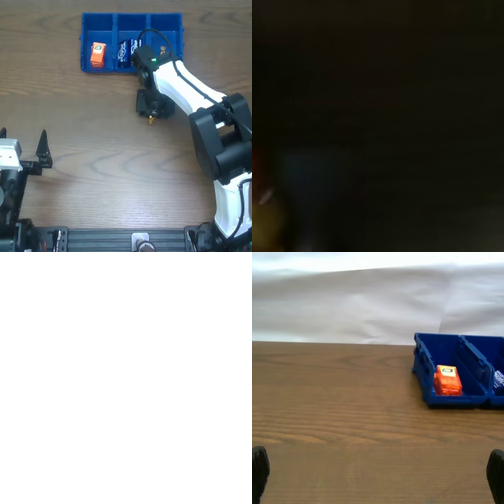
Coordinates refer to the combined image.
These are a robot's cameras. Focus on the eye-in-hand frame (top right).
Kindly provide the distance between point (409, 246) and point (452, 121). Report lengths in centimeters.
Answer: 2.7
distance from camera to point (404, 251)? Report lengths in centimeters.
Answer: 10.8
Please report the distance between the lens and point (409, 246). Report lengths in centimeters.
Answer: 10.8
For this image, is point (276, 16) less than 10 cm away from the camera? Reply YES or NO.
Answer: YES.
